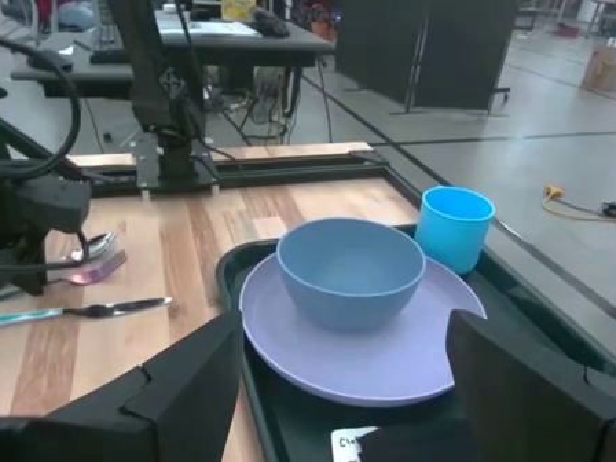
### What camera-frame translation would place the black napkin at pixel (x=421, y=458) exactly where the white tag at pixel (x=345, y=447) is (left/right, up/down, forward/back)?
Left by 58 millimeters, up by 5 millimeters and forward by 8 millimeters.

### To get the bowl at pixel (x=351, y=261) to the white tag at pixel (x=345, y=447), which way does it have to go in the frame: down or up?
Down.

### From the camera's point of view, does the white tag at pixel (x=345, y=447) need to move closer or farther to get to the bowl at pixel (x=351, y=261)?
Farther.

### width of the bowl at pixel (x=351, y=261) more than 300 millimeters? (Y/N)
N.

